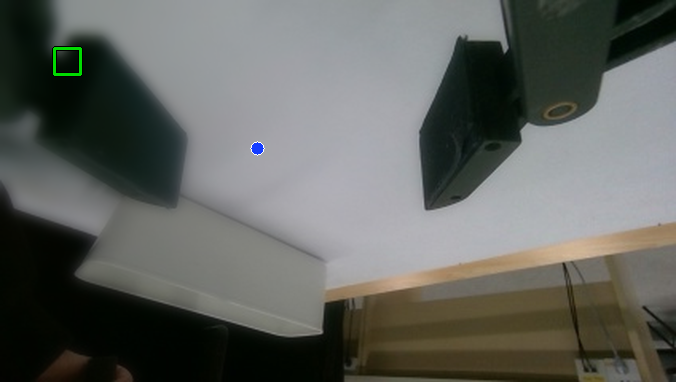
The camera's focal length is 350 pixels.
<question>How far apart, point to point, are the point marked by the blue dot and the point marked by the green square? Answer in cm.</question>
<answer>Approx. 22.2 cm.</answer>
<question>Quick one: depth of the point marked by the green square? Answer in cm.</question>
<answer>Approx. 7.4 cm.</answer>
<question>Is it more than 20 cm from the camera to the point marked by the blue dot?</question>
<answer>Yes.</answer>
